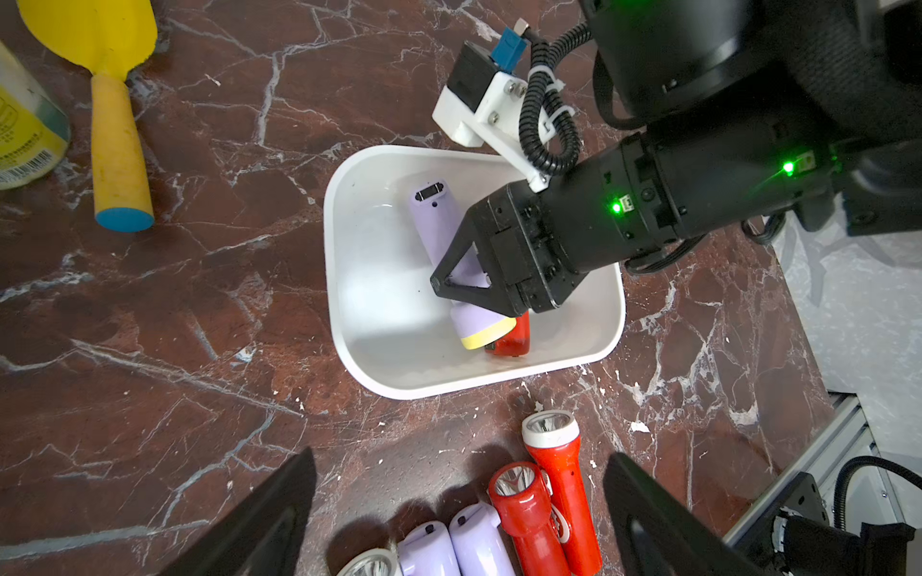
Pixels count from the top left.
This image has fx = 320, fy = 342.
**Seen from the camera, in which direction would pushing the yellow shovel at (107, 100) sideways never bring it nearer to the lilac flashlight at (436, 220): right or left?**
left

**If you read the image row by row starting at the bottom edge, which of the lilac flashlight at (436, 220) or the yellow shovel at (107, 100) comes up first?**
the lilac flashlight

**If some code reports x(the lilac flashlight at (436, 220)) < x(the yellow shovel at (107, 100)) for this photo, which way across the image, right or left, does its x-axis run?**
left

